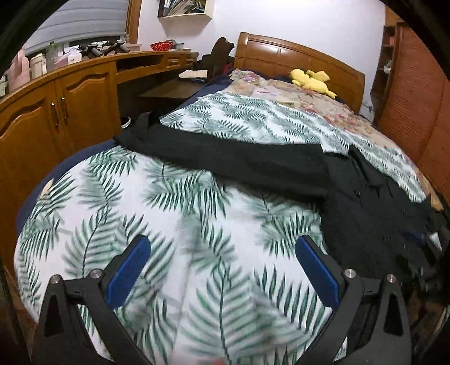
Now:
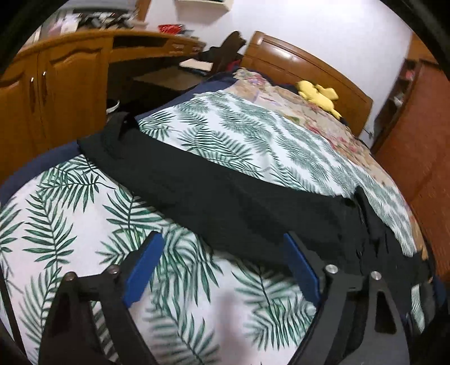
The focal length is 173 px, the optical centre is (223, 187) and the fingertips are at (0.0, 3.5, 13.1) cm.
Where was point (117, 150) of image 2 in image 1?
[147, 138]
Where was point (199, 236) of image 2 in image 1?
[214, 174]
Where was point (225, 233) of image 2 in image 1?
[232, 171]
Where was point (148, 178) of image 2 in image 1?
[173, 149]
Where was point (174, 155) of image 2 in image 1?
[190, 135]
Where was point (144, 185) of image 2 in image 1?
[172, 154]
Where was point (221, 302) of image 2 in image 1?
[234, 217]
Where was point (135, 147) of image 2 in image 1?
[160, 134]
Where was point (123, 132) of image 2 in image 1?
[149, 126]
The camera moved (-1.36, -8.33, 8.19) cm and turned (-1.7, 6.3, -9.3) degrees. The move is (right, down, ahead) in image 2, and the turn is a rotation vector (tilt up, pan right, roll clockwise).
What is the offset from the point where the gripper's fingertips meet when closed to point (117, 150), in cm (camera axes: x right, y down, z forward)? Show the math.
Match in image 1: (147, 138)
Lens distortion: too large to triangulate
Depth ≈ 22.1 cm
Right of the camera ≈ -16.0 cm
Down from the camera ≈ -5.5 cm
Offset = (right, down, depth) - fingertips = (-16.0, -5.5, 22.1) - (0.0, 3.5, 13.1) = (-16.0, -9.0, 9.0) cm
Would closing now pinch that exact spot? no
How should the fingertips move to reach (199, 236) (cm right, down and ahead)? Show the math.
Match in image 1: (214, 174)
Lens distortion: small
Corrected for the turn = (214, 174) rotated by (1.7, -6.3, 9.3) degrees = (197, 166)
Shift in y = 166 - 236 = -70 px
Pixels from centre = 166 - 187 = -21 px
Depth = (focal length · move down - pixels from centre · move ahead) / shift = (173 · (-8.33) - (-21) · 8.19) / (-70) = (-1441.09 - (-171.99)) / (-70) = -1269.1 / (-70) = 18.1 cm
Right of the camera ≈ -2.6 cm
Down from the camera ≈ 5.3 cm
Offset = (right, down, depth) - fingertips = (-2.6, 5.3, 18.1) - (0.0, 3.5, 13.1) = (-2.6, 1.8, 5.0) cm
Would closing now pinch that exact spot? no
